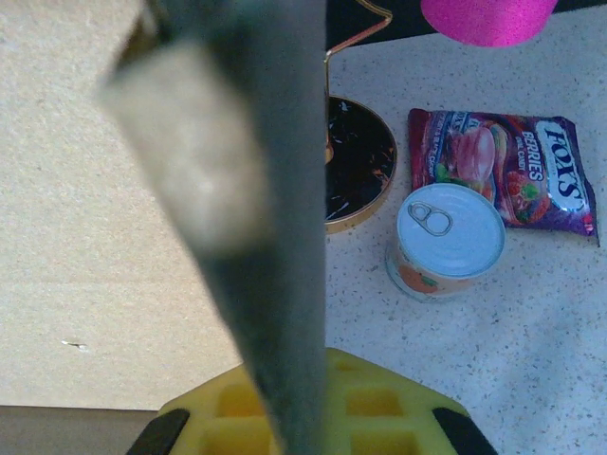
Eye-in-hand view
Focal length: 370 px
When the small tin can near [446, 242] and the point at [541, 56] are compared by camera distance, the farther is the point at [541, 56].
